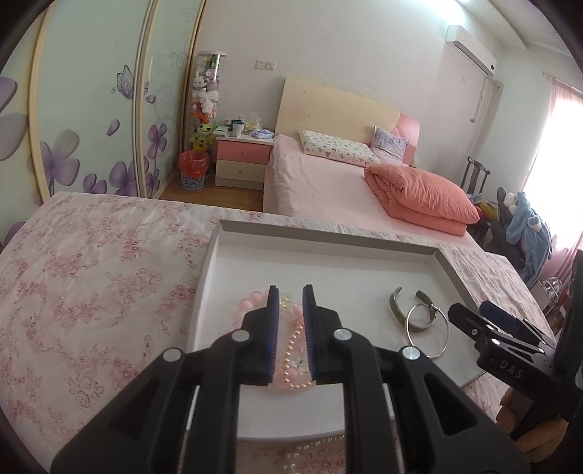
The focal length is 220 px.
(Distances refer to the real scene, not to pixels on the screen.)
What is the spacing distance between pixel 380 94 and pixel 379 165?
107.3cm

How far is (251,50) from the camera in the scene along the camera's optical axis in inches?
55.99

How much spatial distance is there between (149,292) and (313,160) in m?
1.494

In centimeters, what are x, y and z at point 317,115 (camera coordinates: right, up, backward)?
(24.8, 110.6, -179.8)

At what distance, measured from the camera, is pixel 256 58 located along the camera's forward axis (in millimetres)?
1479

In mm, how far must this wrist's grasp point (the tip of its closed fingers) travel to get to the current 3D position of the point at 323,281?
118

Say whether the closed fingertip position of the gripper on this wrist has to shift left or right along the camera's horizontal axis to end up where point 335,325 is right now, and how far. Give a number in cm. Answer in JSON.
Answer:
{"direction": "right", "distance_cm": 1.7}

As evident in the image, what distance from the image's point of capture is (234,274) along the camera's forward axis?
0.222 m

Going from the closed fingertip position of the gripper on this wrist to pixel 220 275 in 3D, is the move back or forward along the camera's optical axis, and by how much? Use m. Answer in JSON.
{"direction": "forward", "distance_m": 0.086}

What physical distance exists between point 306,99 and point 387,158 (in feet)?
2.963

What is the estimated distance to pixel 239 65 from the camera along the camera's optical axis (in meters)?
1.498

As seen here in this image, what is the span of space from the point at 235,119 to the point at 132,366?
6.885 feet

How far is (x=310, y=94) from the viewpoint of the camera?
5.518 feet

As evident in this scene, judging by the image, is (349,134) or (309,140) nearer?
(309,140)

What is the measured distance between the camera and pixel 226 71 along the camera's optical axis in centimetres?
151.6

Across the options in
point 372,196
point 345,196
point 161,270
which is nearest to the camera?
point 161,270

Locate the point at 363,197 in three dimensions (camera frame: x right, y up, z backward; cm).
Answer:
(42.5, 23.9, -124.3)

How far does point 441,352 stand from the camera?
184mm

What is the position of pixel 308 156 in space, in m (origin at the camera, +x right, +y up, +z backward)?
(0.129, 0.596, -1.565)

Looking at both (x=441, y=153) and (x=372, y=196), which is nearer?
(x=372, y=196)

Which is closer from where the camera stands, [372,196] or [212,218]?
[212,218]

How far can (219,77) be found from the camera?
154.3cm

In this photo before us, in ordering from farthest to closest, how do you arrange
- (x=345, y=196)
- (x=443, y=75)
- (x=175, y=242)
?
(x=443, y=75) → (x=345, y=196) → (x=175, y=242)

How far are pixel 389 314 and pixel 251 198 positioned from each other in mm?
1684

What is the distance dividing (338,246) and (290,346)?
14.8cm

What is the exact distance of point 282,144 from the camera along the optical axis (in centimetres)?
167.4

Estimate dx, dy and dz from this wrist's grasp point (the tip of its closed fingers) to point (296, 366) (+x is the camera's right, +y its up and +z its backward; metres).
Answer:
(0.005, -0.063, -0.021)
